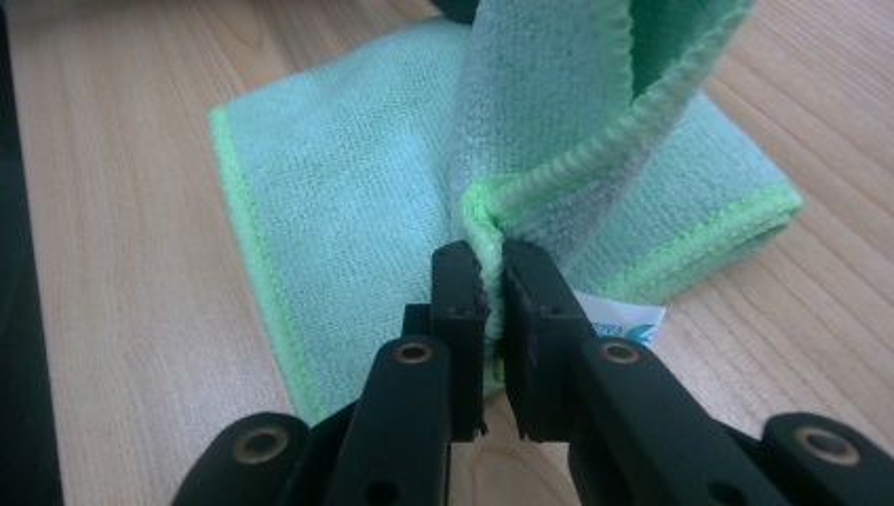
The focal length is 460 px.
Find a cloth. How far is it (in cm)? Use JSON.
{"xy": [479, 133], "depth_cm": 10.1}
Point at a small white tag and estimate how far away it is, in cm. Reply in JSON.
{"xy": [618, 319], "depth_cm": 8.8}
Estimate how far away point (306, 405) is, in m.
0.098
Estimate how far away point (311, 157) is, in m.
0.144
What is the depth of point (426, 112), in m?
0.133
